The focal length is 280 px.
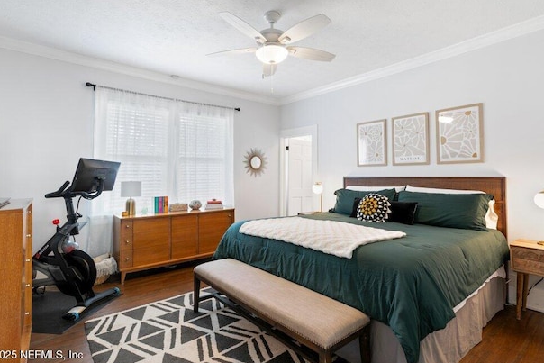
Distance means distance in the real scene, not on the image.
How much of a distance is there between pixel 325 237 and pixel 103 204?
296 cm

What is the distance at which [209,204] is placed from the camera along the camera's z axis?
4285 mm

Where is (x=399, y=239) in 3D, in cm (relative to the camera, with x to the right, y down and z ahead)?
(99, 45, 217)

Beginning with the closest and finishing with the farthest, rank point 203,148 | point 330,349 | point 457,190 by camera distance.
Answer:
1. point 330,349
2. point 457,190
3. point 203,148

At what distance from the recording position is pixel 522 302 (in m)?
2.61

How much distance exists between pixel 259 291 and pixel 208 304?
111cm

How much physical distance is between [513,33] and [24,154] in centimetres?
534

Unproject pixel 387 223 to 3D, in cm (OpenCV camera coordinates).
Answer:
(121, 45, 292)

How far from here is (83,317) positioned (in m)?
2.54

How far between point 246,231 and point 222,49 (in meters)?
2.10

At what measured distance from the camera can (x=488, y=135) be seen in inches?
119

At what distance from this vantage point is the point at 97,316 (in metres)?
2.55

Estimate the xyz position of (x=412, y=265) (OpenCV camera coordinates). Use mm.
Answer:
(834, 500, 1659)

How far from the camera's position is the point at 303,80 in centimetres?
434

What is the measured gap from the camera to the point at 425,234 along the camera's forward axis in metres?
2.37

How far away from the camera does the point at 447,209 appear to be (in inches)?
110

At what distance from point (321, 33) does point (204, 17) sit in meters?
1.18

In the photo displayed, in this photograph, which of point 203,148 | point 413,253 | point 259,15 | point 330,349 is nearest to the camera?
point 330,349

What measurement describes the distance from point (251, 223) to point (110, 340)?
1.49 meters

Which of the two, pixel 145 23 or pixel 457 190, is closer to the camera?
pixel 145 23

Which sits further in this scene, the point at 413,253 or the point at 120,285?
the point at 120,285

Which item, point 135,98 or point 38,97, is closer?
point 38,97

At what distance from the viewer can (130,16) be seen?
8.28ft
